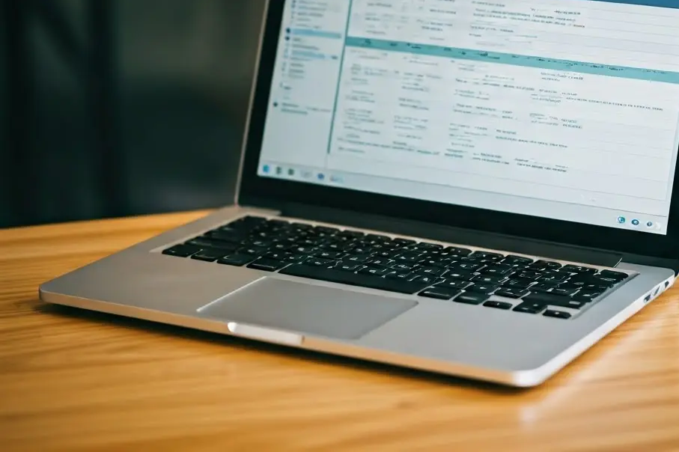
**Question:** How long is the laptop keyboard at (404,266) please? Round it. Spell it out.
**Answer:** Twenty-six centimetres

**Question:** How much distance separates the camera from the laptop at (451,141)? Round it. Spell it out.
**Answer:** One hundred eight centimetres

